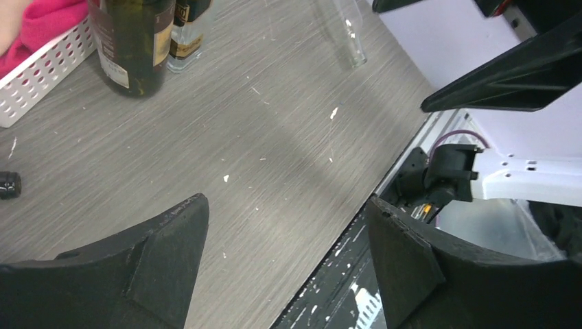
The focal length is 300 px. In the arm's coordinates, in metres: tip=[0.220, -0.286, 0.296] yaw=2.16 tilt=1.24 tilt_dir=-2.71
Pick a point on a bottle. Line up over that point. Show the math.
Bottle: at (130, 22)
Where the gripper would land: (198, 241)
Error right in the picture ≈ -0.103 m
Error up in the picture ≈ 0.172 m
Picture right, in the arm's axes = (cos(yaw), sin(yaw)) = (cos(2.16), sin(2.16)) = (-0.556, 0.831)
Picture up, in the arm's axes = (-sin(yaw), cos(yaw)) = (-0.831, -0.556)
Move = error right * picture right + error up * picture up = -0.103 * (-0.556, 0.831) + 0.172 * (-0.831, -0.556) = (-0.086, -0.181) m
Goal = tip + move = (0.220, -0.286) + (-0.086, -0.181) = (0.134, -0.467) m
Length of the move = sqrt((-0.086)^2 + (-0.181)^2) = 0.200 m
Lined up to begin with (within 0.02 m)? 0.200 >= 0.02, so no
